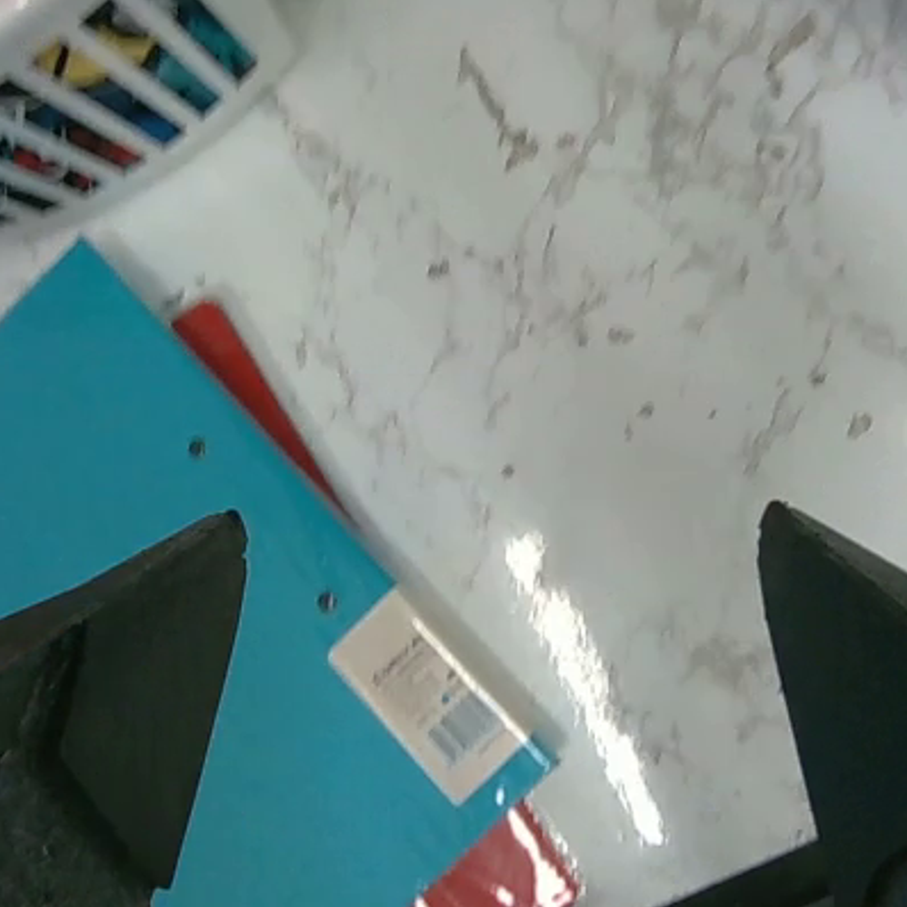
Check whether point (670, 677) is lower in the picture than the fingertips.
Yes

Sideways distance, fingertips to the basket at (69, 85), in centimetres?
Left: 15.7 cm

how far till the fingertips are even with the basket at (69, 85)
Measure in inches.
8.5 in

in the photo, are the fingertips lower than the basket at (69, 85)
Yes

